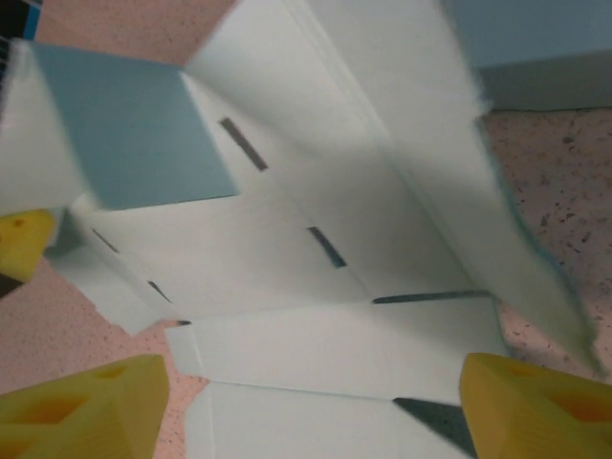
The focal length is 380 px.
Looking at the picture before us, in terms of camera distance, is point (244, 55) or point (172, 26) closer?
point (244, 55)

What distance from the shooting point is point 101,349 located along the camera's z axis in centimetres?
33.8

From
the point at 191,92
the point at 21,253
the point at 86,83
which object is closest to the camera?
the point at 86,83

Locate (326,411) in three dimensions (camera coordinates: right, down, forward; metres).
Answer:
(0.010, 0.089, 0.186)

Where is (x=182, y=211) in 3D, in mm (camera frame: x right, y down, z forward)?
(-55, -9, 164)

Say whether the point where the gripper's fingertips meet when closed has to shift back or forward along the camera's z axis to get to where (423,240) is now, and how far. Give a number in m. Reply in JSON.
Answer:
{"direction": "forward", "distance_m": 0.018}

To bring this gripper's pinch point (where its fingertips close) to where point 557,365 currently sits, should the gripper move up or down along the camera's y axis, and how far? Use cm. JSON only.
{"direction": "down", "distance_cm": 1.9}

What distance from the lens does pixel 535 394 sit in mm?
68

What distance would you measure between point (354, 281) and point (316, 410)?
0.296ft

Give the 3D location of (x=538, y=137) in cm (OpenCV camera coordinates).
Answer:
(10.4, -4.3, 16.7)

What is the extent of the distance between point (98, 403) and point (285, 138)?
0.079m

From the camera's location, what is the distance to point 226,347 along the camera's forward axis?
227mm

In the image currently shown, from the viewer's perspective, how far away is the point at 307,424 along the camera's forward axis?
0.632 feet

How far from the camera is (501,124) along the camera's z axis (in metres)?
0.177

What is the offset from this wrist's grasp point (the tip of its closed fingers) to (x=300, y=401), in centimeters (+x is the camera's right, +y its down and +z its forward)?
(-0.5, 5.4, 10.4)

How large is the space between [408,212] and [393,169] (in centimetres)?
1.4

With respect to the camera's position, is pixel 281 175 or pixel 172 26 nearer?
pixel 281 175

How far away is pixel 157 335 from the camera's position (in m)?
0.296

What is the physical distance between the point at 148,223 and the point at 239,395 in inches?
4.72

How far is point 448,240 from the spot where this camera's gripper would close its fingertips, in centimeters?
5.2

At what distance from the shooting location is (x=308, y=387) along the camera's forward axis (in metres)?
0.190

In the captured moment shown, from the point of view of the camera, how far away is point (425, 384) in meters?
0.141

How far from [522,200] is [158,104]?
0.503 feet

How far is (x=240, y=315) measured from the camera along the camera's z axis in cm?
20.5

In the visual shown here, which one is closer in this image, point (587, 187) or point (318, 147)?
point (318, 147)

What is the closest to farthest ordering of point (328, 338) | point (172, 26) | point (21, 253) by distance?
point (328, 338)
point (21, 253)
point (172, 26)

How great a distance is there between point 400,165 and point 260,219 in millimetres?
62
